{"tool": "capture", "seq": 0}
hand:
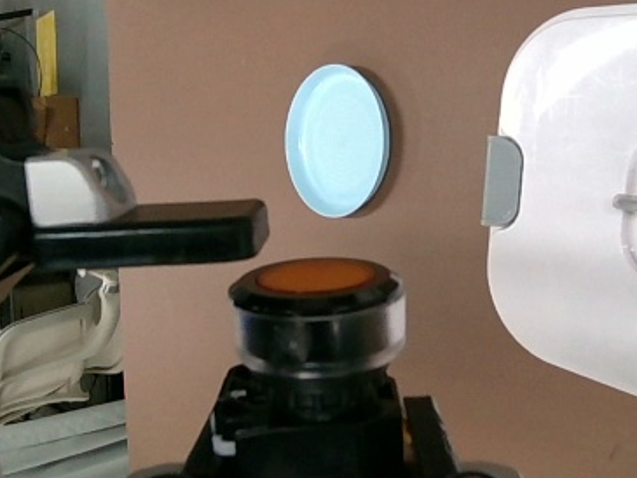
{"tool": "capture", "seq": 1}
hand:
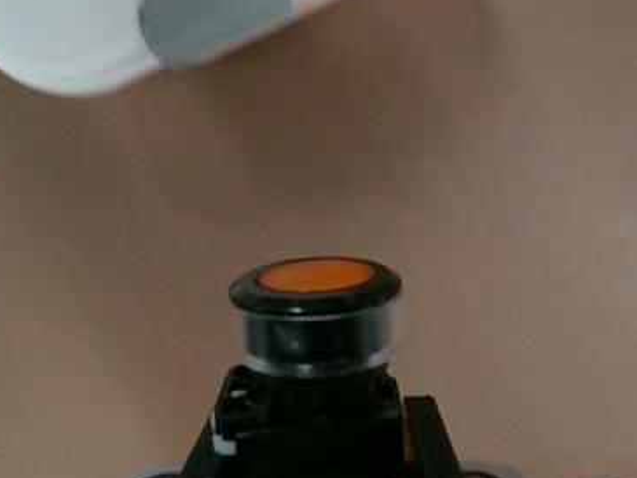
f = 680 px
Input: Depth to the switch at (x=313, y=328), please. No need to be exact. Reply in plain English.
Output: 13 cm from the camera.
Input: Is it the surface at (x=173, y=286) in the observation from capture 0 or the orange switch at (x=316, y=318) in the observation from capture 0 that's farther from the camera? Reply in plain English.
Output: The surface at (x=173, y=286) in the observation from capture 0 is farther.
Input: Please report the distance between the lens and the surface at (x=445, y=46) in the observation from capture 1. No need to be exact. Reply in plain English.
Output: About 42 cm.
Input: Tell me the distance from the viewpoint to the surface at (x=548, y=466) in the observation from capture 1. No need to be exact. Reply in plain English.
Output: Its depth is about 45 cm.
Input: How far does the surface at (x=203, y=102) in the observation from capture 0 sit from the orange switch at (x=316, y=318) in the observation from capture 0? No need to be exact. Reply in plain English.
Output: That's roughly 99 cm.
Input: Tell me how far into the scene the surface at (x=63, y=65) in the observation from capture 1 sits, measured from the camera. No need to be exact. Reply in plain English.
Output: The surface at (x=63, y=65) in the observation from capture 1 sits about 32 cm away.
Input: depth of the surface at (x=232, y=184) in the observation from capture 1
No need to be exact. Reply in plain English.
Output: About 47 cm.
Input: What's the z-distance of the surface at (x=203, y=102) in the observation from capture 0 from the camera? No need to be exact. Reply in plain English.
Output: Somewhere near 107 cm.
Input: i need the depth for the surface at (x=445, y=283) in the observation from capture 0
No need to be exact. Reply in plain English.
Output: Roughly 71 cm.
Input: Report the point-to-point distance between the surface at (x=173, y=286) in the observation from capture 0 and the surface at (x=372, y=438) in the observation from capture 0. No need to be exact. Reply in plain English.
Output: Around 112 cm, point to point.
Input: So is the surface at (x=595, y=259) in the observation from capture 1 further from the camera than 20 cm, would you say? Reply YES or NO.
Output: YES.
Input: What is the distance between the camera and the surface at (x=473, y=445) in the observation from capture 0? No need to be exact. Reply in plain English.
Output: Estimated at 70 cm.
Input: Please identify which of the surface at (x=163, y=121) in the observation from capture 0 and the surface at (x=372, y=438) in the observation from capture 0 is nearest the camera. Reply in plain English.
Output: Going with the surface at (x=372, y=438) in the observation from capture 0.
